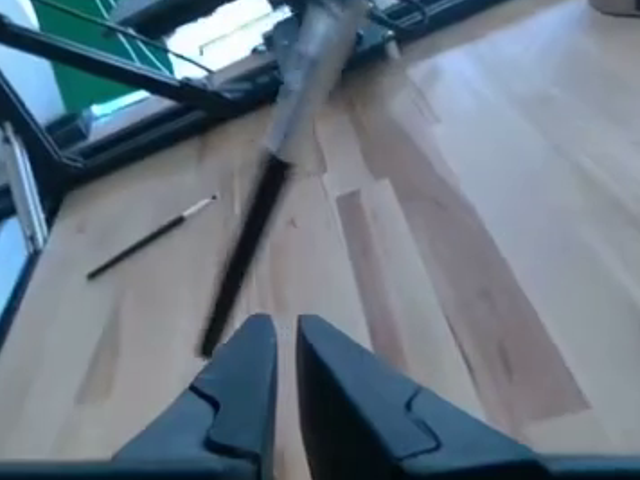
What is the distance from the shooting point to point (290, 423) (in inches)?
12.68

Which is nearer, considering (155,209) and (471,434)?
(471,434)

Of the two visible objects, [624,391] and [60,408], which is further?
[60,408]

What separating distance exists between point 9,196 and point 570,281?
0.650 metres

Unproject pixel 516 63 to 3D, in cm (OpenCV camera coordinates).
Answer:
(16.3, -14.9, 51.9)

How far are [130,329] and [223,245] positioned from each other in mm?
101

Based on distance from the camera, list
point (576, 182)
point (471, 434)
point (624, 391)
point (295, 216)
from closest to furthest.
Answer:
point (471, 434)
point (624, 391)
point (576, 182)
point (295, 216)

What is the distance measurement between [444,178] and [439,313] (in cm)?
12.7

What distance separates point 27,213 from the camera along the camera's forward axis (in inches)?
23.55

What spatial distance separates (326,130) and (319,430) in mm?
483

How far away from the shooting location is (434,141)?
47.6cm

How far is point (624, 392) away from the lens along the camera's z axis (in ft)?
0.910

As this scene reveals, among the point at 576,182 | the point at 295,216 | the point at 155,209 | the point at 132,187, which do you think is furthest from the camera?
the point at 132,187

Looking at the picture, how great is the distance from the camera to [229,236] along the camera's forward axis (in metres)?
0.479

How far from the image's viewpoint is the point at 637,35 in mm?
485

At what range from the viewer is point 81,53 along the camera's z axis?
0.590 meters

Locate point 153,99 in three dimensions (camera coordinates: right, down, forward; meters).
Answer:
(-0.217, -0.182, 0.735)

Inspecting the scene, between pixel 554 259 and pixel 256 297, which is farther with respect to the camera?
pixel 256 297

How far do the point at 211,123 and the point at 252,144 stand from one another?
0.325 feet

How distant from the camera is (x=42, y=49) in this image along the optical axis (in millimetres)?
576

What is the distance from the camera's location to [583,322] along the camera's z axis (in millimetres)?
310

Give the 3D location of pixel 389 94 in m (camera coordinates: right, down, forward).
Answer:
(0.062, -0.137, 0.562)

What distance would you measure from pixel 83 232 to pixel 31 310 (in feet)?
0.346
